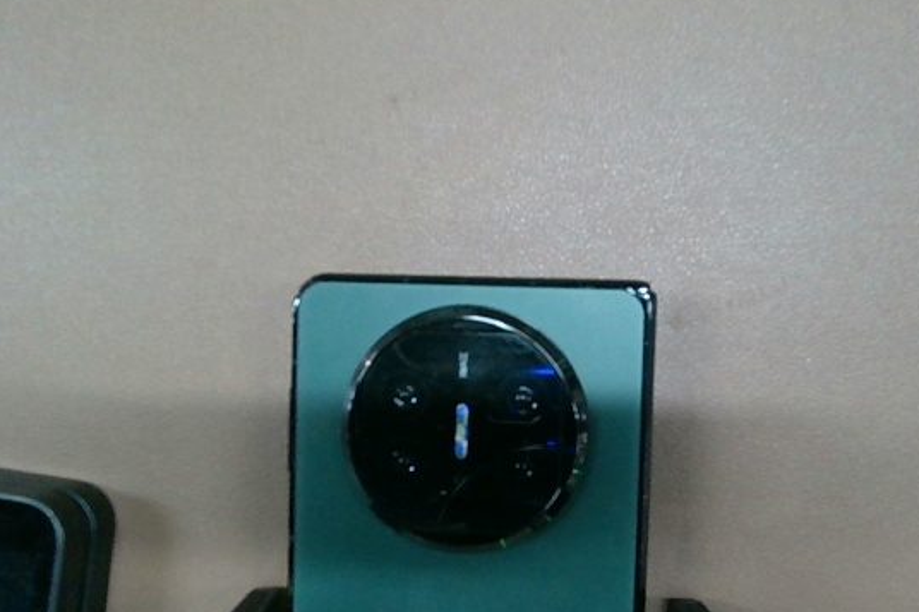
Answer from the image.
Which border of the frame, right or left, lies nearest the black phone seen at (23, 594)? Answer: left
Moving the center of a region of interest from the dark green phone seen at (467, 534) over to the black phone seen at (23, 594), is the horizontal move to the right or left? Answer: left
